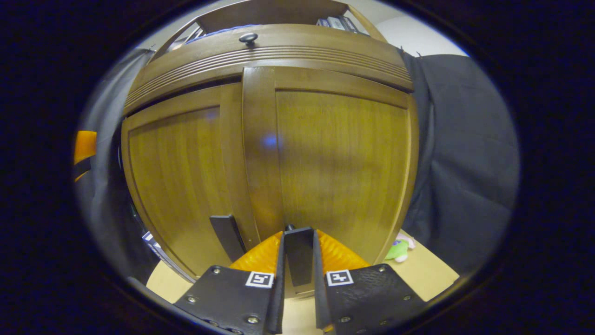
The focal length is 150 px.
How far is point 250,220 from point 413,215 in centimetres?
111.6

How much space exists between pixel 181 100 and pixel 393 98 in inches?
11.95

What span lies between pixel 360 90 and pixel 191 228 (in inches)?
13.55

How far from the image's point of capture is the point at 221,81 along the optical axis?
13.8cm

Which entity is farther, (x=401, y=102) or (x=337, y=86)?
(x=401, y=102)

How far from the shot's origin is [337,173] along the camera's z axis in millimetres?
184

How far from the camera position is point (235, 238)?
173 millimetres

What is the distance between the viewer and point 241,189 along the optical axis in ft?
0.572

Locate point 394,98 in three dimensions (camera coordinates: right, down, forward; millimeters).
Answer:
(149, -127, 166)

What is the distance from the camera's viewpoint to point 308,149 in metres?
0.167

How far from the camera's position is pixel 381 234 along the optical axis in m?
0.255

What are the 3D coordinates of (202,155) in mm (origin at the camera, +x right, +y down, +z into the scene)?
(-120, -24, 160)

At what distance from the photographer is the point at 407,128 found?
0.191 meters

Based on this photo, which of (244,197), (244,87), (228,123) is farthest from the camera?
(244,197)

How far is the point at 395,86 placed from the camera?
159mm

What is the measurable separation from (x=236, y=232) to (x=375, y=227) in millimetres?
243

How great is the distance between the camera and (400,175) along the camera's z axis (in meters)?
0.217

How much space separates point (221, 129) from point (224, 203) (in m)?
0.109

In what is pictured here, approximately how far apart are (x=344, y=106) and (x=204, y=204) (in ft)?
0.779

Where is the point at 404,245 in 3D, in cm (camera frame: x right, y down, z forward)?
(39.3, 30.8, 37.7)

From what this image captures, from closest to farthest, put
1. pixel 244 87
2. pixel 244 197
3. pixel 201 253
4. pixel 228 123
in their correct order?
pixel 244 87 → pixel 228 123 → pixel 244 197 → pixel 201 253

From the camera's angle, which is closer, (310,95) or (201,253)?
(310,95)
